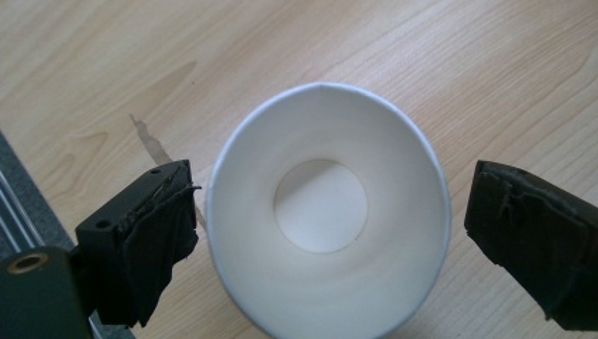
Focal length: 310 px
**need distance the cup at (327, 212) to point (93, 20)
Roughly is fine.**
Just about 20cm.

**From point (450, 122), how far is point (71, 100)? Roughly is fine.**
Just about 24cm.

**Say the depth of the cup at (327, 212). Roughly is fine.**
The cup at (327, 212) sits about 17cm away.

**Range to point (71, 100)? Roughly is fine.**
Maybe 19cm.

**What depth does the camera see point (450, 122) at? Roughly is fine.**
Close to 18cm.

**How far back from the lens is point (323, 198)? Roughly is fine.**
That's 17cm.

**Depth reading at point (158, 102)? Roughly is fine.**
Estimated at 19cm.

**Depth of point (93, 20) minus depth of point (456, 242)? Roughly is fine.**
3cm behind.

